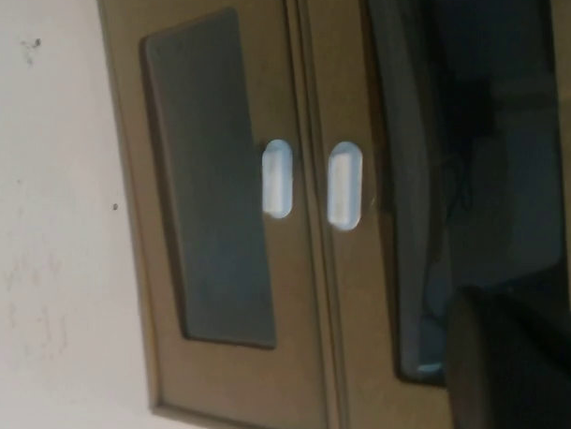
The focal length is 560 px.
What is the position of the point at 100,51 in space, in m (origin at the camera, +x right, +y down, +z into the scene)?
(-0.116, -0.102, 0.356)

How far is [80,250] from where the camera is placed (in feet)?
1.099

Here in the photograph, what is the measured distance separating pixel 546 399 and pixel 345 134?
0.192 metres

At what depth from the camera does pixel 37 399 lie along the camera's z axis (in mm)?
308

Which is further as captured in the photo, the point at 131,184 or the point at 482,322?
the point at 131,184

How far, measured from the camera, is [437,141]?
0.240 m

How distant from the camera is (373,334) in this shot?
0.266m

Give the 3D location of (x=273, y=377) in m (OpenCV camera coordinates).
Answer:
(-0.006, 0.089, 0.307)

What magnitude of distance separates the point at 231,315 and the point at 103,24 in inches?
7.67

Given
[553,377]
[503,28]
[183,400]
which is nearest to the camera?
[553,377]

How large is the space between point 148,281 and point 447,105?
221 mm

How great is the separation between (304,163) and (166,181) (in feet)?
0.343

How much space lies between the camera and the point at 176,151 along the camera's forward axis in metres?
0.329

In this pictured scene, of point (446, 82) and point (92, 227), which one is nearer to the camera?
point (446, 82)

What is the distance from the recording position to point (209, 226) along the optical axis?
32.3cm

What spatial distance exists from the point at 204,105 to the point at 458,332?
0.226 metres

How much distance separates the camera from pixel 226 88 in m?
0.296

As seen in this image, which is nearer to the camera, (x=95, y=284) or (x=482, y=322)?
(x=482, y=322)

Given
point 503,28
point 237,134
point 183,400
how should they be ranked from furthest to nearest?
point 183,400
point 237,134
point 503,28

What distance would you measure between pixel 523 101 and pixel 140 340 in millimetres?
267

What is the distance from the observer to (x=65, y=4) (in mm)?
339

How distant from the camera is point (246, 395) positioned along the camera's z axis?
0.322 m

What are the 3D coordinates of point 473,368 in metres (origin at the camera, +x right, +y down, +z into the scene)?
(0.033, 0.027, 0.102)
